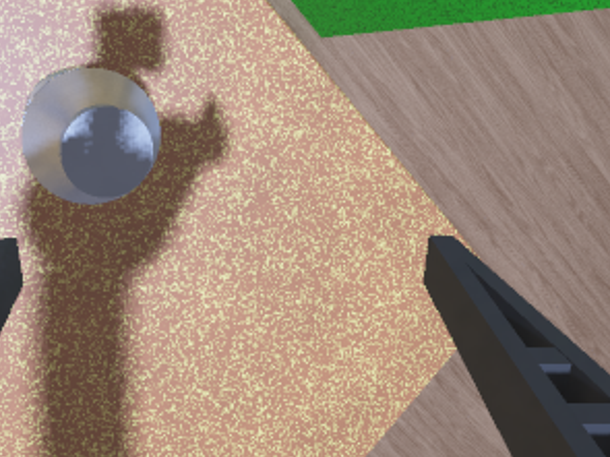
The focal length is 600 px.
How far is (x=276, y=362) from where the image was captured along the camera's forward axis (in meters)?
0.415

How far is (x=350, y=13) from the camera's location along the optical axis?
105.8 cm

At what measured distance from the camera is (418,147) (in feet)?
4.599

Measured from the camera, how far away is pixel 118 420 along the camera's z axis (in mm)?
377

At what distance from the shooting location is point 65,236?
333 mm

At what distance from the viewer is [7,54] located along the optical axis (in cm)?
29.4

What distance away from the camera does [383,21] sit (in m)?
1.004

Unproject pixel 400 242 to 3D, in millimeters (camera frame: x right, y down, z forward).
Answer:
(62, 7, 435)

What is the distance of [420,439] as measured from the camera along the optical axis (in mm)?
1602
